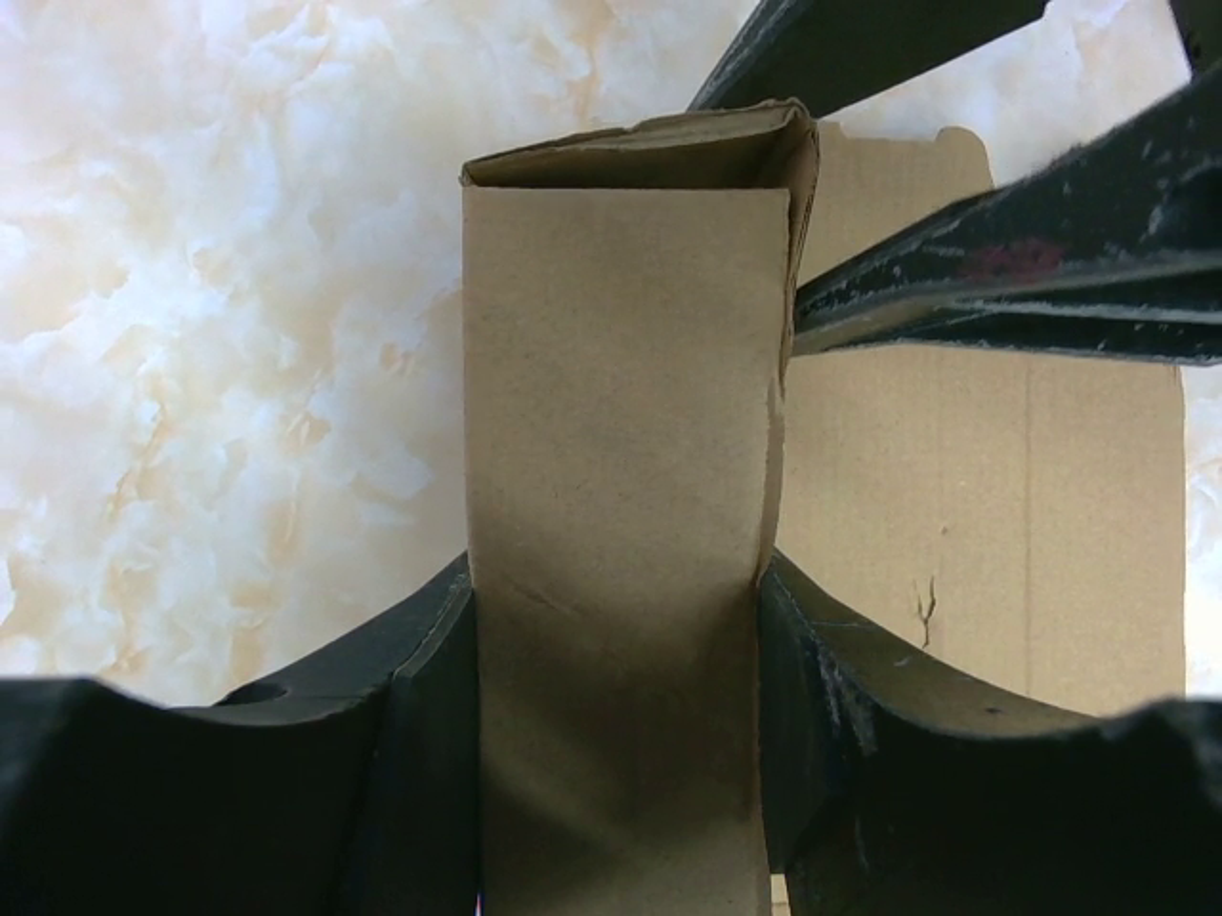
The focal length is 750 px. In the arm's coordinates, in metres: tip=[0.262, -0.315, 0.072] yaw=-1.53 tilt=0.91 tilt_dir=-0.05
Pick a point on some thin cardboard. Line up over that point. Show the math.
Thin cardboard: pixel (631, 256)
Where the gripper would land: (625, 555)
Offset right in the image ≈ -0.002 m
Offset up in the image ≈ 0.047 m
Image right, in the arm's axes = (cos(yaw), sin(yaw)) = (cos(-1.53), sin(-1.53)) = (0.041, -0.999)
Image up, in the arm's axes = (-sin(yaw), cos(yaw)) = (0.999, 0.041)
Move = offset right × image right + offset up × image up = -0.002 × (0.041, -0.999) + 0.047 × (0.999, 0.041) = (0.047, 0.004) m
Goal = tip + move = (0.262, -0.315) + (0.047, 0.004) = (0.309, -0.311) m
Distance to move = √(0.047² + 0.004²) = 0.047 m
Lined up to begin with (within 0.02 m)? 0.047 ≥ 0.02, so no
